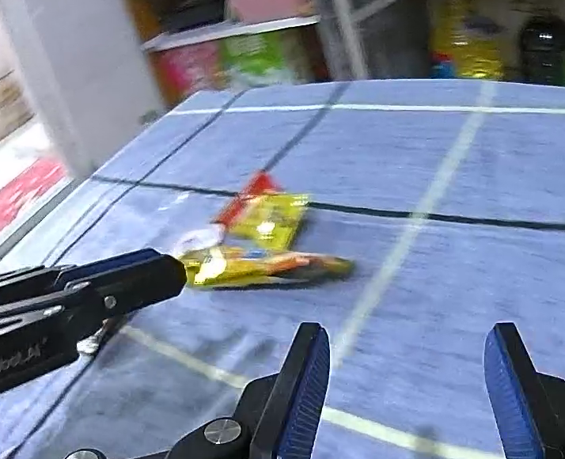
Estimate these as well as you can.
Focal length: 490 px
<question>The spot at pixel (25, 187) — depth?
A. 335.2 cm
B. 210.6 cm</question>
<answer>B. 210.6 cm</answer>
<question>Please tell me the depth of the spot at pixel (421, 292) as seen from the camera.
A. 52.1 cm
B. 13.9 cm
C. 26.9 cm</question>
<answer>C. 26.9 cm</answer>
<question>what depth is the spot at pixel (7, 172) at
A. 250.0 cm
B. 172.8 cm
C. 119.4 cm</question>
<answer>A. 250.0 cm</answer>
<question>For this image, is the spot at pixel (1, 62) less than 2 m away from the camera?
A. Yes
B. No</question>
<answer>B. No</answer>
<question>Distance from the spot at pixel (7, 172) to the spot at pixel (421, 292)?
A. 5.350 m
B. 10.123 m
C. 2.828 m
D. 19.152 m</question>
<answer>C. 2.828 m</answer>
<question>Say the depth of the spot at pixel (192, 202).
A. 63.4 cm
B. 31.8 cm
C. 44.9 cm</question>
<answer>C. 44.9 cm</answer>
